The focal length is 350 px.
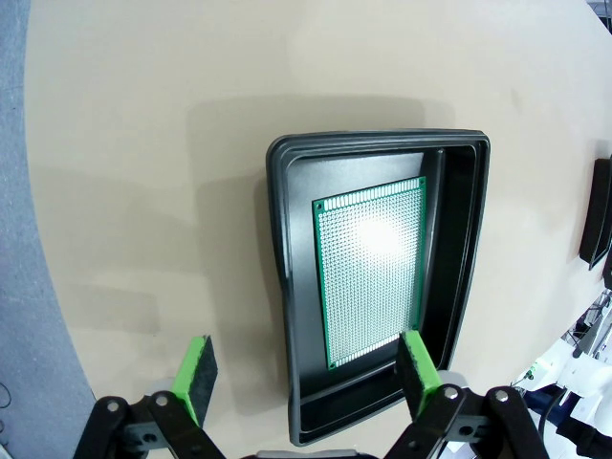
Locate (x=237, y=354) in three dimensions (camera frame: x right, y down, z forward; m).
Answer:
(-0.039, 0.068, 0.187)

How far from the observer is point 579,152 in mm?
336

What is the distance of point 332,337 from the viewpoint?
21.5 cm

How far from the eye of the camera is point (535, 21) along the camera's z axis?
22.6 centimetres

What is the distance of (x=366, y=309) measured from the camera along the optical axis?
222 mm

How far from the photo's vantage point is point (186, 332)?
0.168 meters

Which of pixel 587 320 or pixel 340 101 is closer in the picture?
pixel 340 101

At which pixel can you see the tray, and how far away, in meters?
[459,240], 0.211 meters

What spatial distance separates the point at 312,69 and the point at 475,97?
133 millimetres

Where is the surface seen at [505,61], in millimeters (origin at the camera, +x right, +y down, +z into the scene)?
(159, -138, 218)

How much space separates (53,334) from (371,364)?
1088 millimetres

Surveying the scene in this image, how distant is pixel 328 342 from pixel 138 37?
7.87 inches

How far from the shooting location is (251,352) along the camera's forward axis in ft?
0.627

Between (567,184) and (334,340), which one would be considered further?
(567,184)

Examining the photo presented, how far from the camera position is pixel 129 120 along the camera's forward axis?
0.125 m

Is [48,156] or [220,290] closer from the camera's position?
[48,156]

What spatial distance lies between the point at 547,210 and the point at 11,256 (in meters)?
1.184

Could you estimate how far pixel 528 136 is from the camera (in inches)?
10.26
